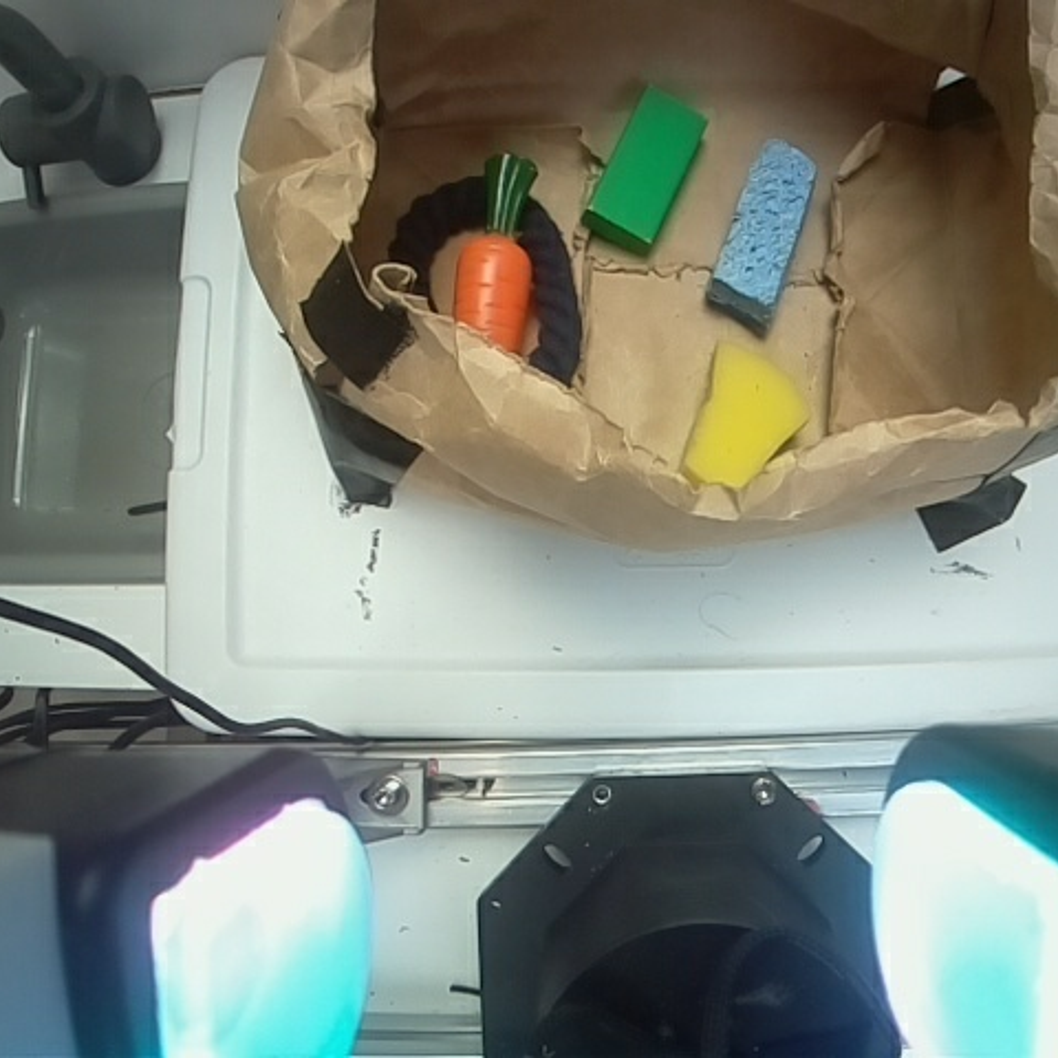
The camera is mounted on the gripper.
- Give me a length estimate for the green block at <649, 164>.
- Approximately 6.4 centimetres.
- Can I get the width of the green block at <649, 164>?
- I'd put it at 3.0 centimetres.
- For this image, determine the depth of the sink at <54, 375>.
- About 37.2 centimetres.
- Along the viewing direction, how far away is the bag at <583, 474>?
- Its depth is about 17.0 centimetres.
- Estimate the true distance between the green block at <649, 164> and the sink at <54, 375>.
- They're about 32.9 centimetres apart.
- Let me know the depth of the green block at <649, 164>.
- I'd say 28.3 centimetres.
